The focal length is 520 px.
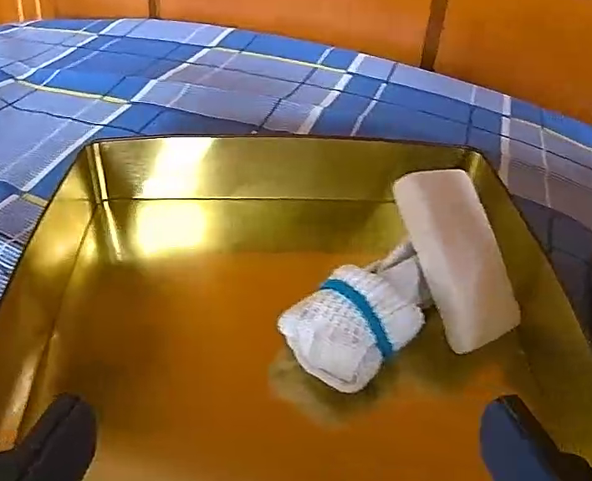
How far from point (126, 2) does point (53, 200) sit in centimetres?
53.2

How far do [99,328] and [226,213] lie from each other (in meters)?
0.122

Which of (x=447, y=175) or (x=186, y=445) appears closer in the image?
(x=186, y=445)

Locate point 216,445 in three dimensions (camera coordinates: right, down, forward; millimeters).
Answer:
(-37, 96, 226)

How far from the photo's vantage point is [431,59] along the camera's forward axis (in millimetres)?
580

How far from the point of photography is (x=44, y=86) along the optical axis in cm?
49.6

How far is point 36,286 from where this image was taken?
25.1 centimetres

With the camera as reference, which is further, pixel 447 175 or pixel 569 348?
pixel 447 175

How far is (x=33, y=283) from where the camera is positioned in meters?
0.249

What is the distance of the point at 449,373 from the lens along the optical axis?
0.263 meters

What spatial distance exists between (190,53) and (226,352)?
16.41 inches

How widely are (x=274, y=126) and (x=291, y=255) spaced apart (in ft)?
0.523

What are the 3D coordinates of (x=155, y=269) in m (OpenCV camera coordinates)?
(-0.086, 0.018, 0.308)

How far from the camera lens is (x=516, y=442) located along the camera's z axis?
9.0 cm

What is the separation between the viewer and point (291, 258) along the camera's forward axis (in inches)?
12.72

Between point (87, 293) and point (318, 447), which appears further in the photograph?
point (87, 293)

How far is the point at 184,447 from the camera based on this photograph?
0.223 m

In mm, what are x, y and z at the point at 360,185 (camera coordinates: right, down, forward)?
(46, -39, 361)

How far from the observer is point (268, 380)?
0.837 feet

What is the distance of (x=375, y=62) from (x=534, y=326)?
39.5cm

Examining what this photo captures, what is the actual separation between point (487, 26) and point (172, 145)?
1.323ft

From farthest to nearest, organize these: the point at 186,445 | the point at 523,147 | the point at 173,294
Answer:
the point at 523,147
the point at 173,294
the point at 186,445

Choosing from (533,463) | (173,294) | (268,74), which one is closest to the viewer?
(533,463)
